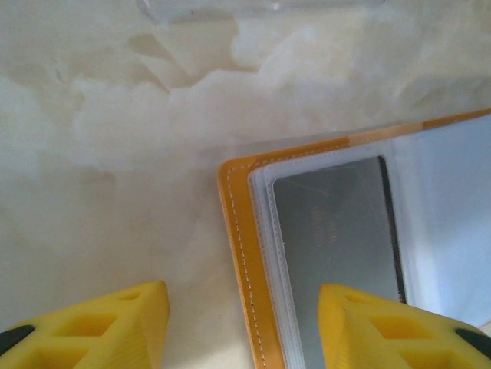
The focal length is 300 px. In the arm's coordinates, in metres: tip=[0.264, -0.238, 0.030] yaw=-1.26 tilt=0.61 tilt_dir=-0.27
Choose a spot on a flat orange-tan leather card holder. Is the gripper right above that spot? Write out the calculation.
Flat orange-tan leather card holder: at (234, 231)
Going straight down, the gripper lands at: (226, 283)
Error right in the image: about 0.001 m
Error up in the image: about 0.019 m
Image right, in the arm's axes = (cos(yaw), sin(yaw)) = (cos(-1.26), sin(-1.26)) = (0.306, -0.952)
Image up, in the arm's axes = (-sin(yaw), cos(yaw)) = (0.952, 0.306)
Move = error right * image right + error up * image up = 0.001 * (0.306, -0.952) + 0.019 * (0.952, 0.306) = (0.018, 0.005) m
Goal = tip + move = (0.264, -0.238) + (0.018, 0.005) = (0.282, -0.233) m
Length of the move = sqrt(0.018^2 + 0.005^2) = 0.019 m
Lined up (within 0.02 m)? 0.019 < 0.02, so yes
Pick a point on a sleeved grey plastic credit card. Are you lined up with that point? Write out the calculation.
Sleeved grey plastic credit card: at (337, 246)
Going straight down, the gripper lands at: (226, 283)
Error right in the image: about 0.041 m
Error up in the image: about 0.013 m
Image right, in the arm's axes = (cos(yaw), sin(yaw)) = (cos(-1.26), sin(-1.26)) = (0.306, -0.952)
Image up, in the arm's axes = (-sin(yaw), cos(yaw)) = (0.952, 0.306)
Move = error right * image right + error up * image up = 0.041 * (0.306, -0.952) + 0.013 * (0.952, 0.306) = (0.025, -0.035) m
Goal = tip + move = (0.264, -0.238) + (0.025, -0.035) = (0.289, -0.273) m
Length of the move = sqrt(0.025^2 + (-0.035)^2) = 0.043 m
Lined up (within 0.02 m)? 0.043 >= 0.02, so no
